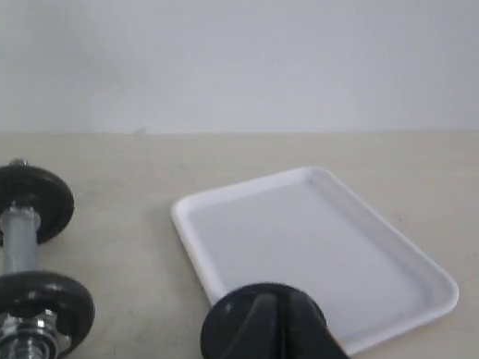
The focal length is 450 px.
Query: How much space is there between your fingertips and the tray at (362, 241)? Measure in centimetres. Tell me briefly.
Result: Something like 35.8 cm.
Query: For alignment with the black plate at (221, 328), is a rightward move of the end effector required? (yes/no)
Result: no
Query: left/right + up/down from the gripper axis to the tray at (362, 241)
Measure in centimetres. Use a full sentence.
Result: It's 8.3 cm to the right and 12.9 cm down in the gripper's frame.
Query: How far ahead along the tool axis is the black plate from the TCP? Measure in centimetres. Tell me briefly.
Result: The black plate: 18.4 cm.
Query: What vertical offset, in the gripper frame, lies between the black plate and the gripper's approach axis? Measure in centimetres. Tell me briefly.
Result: Roughly 13.4 cm down.
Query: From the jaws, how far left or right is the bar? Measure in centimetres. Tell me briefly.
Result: Roughly 22.2 cm to the left.
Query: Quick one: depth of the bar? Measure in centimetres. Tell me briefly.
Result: It's 39.3 cm away.
